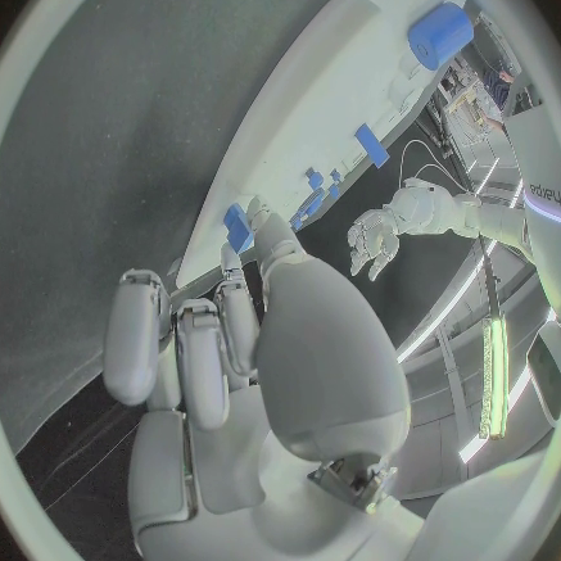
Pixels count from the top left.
1. Now find how far the spot at pixel column 206, row 227 is from the spot at pixel column 190, row 170. Measure in cm. Digits only.
5
2. Check which of the spot at pixel column 190, row 170 and the spot at pixel column 206, row 227 is farther from the camera.
spot at pixel column 206, row 227
3. What's the z-distance of the spot at pixel column 285, row 87 from the camera? Measure in cm. Digits only.
5
4. From where the camera sits, does the spot at pixel column 370, row 135 lie nearer than the spot at pixel column 170, row 188? Write 1 for yes and 0 for no.
0
5. how far is it the spot at pixel column 212, row 180 to the spot at pixel column 370, row 135
Measure in cm. Digits only.
13
